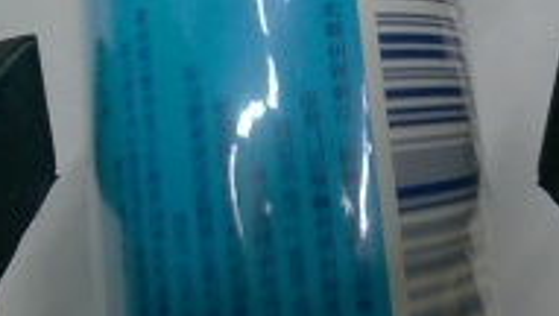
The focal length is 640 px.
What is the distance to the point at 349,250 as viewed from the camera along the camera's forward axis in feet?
0.24

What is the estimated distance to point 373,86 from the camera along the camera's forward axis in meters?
0.07

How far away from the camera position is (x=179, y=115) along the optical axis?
0.07 meters

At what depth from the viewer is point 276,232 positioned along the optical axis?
2.85 inches

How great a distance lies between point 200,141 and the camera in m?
0.07

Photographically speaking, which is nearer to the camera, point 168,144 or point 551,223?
point 168,144

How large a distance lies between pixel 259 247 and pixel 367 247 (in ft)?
0.04

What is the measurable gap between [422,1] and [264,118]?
0.082 ft

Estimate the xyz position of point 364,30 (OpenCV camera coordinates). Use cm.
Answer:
(1.0, -1.5, 7.4)

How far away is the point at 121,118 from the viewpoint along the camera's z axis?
3.07 inches

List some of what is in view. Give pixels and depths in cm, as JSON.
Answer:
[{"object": "cylinder", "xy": [279, 103], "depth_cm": 7.2}, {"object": "barcode label", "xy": [425, 121], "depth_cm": 7.7}]

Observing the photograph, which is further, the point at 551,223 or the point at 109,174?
the point at 551,223

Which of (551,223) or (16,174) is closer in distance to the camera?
(16,174)

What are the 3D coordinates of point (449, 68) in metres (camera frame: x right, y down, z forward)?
(0.021, -0.011, 0.079)

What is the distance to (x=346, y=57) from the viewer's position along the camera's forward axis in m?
0.07

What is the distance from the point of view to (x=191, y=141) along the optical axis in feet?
0.24

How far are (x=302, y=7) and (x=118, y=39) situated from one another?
2.4 centimetres
